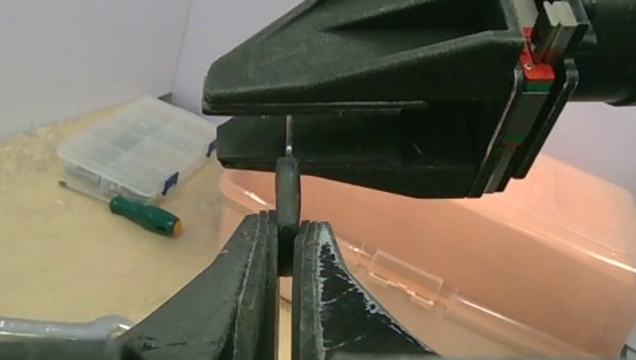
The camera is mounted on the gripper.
Judging from the image, how far is the surface at column 475, row 27 from the surface at column 404, row 26? Answer in a sentence. Answer: distance from the surface at column 475, row 27 to the surface at column 404, row 26 is roughly 20 millimeters
Determine the additional camera distance of the surface at column 577, row 266 over the surface at column 404, row 26. Answer in a sentence. Answer: The depth of the surface at column 577, row 266 exceeds that of the surface at column 404, row 26 by 353 millimeters.
Please give distance of the surface at column 577, row 266 from the surface at column 50, row 121. Reply in plain English. Answer: Straight-line distance, the surface at column 577, row 266 to the surface at column 50, row 121: 686 millimeters.
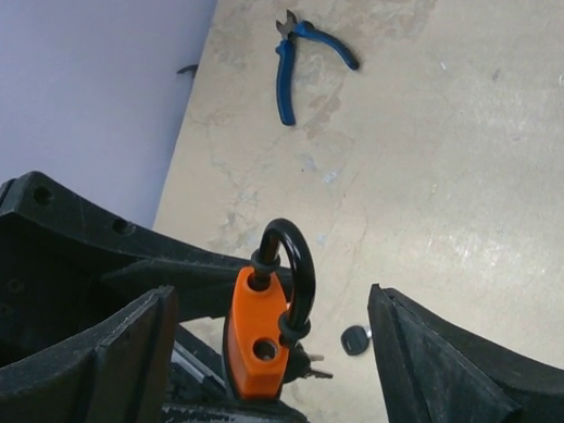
Judging from the image, how far is the surface at column 85, row 397 from the surface at column 483, row 20? Answer in a sentence. Answer: distance from the surface at column 85, row 397 to the surface at column 483, row 20 is roughly 460 millimeters
Please give distance of the surface at column 356, row 289 from the surface at column 437, row 227. Reply in plain English. Answer: Straight-line distance, the surface at column 356, row 289 to the surface at column 437, row 227: 102 millimeters.
